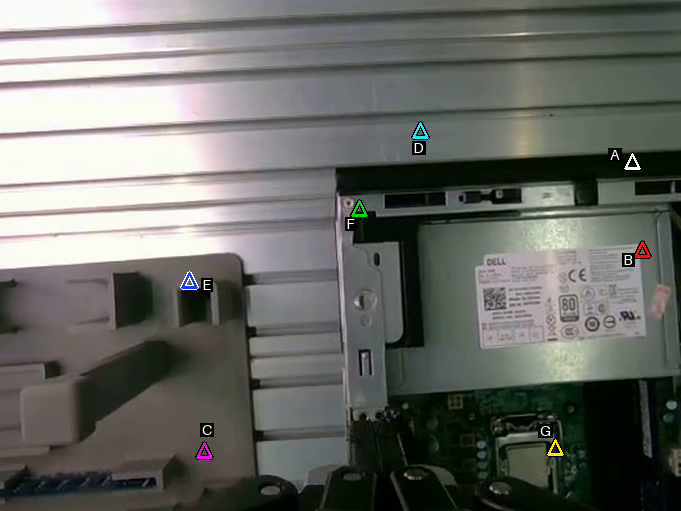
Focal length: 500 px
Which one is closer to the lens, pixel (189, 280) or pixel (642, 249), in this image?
Pixel (642, 249).
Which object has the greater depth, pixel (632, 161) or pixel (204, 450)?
Pixel (204, 450).
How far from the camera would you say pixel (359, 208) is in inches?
Approximately 8.4 in.
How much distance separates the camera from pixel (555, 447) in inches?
Approximately 14.2 in.
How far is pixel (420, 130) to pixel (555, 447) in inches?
Approximately 10.1 in.
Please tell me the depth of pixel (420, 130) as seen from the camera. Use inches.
Approximately 15.1 in.
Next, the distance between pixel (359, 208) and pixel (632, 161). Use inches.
Approximately 4.8 in.
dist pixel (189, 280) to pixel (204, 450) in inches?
Approximately 5.0 in.
